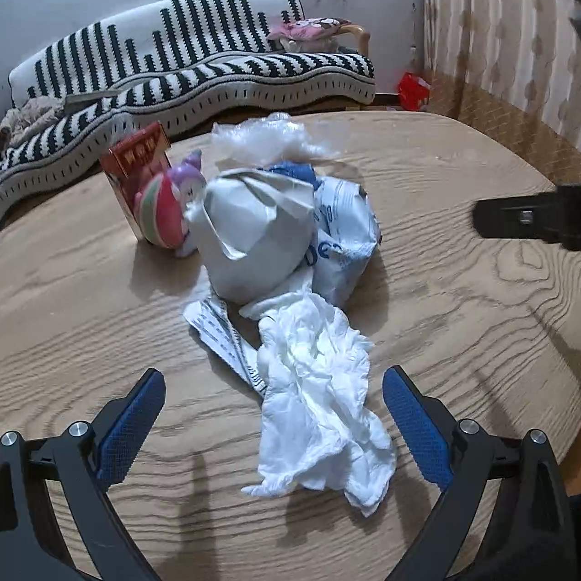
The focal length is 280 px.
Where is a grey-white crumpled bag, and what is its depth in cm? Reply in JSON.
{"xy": [251, 242], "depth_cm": 13.7}
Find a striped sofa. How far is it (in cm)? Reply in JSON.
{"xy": [196, 72], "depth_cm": 74.4}
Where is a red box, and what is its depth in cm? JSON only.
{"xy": [137, 155], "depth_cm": 17.8}
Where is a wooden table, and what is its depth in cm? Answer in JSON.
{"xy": [475, 315], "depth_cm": 16.2}
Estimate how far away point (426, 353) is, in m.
0.151
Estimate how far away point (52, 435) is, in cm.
12.7
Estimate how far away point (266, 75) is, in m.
0.767
